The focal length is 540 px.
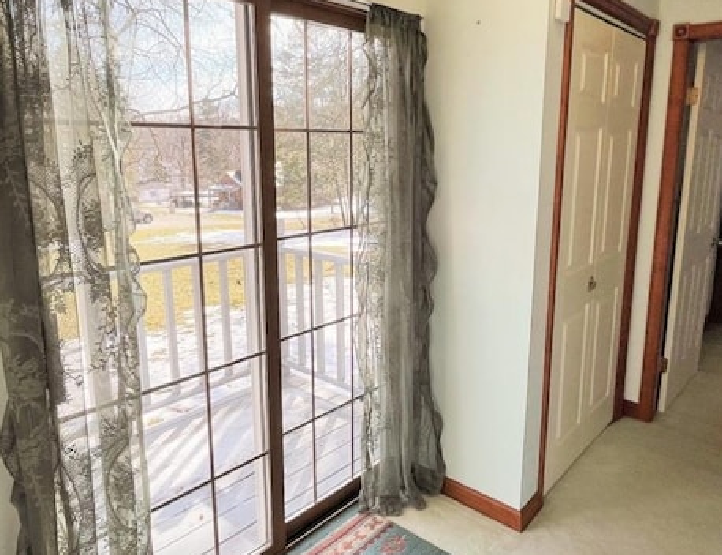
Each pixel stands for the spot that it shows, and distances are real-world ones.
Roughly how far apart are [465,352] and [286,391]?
0.75m

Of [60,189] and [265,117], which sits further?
[265,117]

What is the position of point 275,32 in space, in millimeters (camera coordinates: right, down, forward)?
(-275, -794, 1734)

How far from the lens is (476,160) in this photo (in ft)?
6.70

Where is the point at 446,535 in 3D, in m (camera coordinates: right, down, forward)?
(0.35, 1.03, 2.20)

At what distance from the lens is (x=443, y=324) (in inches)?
90.3

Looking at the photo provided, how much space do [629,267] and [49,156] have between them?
8.82ft

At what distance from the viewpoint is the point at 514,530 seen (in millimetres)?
2213

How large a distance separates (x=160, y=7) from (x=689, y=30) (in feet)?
8.04

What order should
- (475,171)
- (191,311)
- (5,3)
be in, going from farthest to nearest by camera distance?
(475,171) → (191,311) → (5,3)

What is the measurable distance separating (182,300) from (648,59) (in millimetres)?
2471

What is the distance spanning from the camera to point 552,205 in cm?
199

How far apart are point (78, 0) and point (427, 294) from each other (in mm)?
1546

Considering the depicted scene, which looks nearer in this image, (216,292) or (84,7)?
(84,7)

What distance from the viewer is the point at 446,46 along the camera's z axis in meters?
2.03

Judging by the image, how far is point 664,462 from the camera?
8.66ft

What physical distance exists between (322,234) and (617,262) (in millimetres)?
1599

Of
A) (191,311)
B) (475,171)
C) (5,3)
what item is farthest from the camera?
(475,171)

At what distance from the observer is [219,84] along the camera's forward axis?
1601 mm

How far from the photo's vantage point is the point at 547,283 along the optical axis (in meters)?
2.07

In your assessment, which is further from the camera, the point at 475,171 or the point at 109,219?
the point at 475,171

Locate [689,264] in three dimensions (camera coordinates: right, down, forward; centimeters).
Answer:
(192, -8, 305)

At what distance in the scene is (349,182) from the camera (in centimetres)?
207
